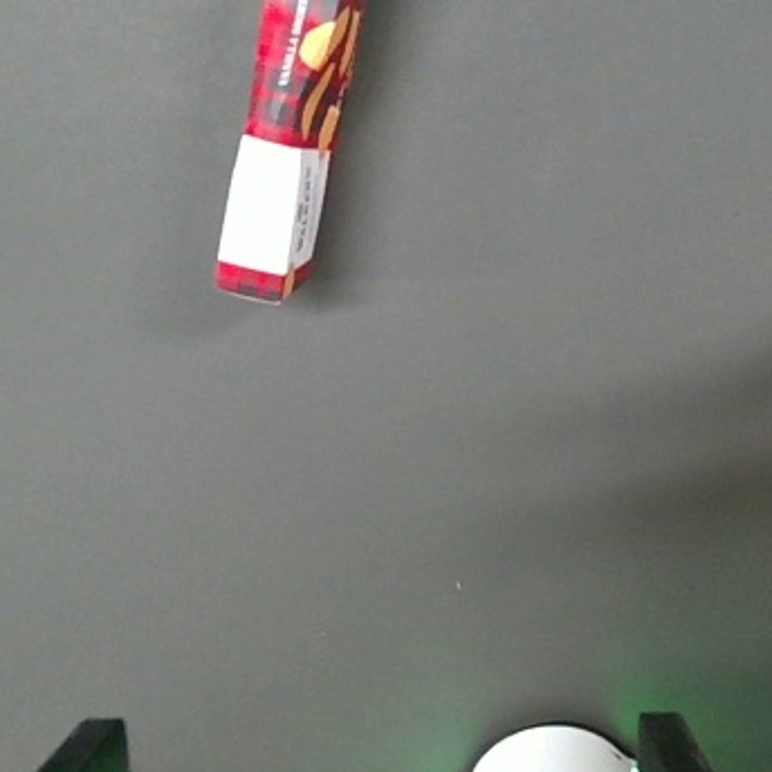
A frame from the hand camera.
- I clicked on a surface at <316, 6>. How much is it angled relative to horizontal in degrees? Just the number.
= 7
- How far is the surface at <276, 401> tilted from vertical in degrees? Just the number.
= 90
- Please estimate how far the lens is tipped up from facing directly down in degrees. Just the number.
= 16
